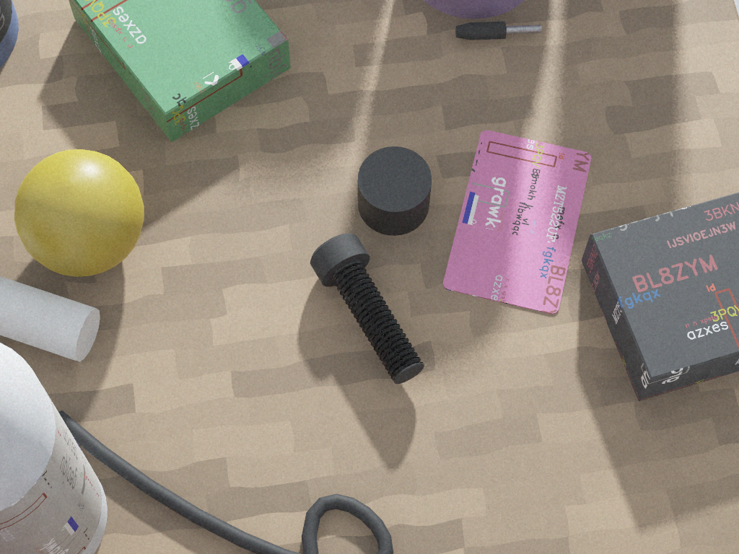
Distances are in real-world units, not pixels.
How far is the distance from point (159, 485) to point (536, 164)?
0.761 feet

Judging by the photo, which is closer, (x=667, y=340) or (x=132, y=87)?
(x=667, y=340)

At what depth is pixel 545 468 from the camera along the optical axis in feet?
2.043

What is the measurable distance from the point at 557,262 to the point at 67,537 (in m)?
0.252

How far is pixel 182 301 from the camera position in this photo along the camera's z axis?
653mm

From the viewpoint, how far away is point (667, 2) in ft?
2.365

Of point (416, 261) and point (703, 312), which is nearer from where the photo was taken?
point (703, 312)

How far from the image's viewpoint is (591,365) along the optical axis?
0.642 m

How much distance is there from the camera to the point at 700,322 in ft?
2.031

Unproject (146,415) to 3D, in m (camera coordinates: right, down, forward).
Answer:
(-0.098, 0.061, 0.631)

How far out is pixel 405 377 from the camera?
2.057 ft

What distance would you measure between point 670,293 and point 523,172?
99 mm

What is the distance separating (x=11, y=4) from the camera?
70.0 cm

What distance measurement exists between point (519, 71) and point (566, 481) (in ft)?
0.681

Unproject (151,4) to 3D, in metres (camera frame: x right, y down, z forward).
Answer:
(-0.104, -0.130, 0.686)

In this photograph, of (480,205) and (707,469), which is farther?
(480,205)

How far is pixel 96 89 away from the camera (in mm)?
698
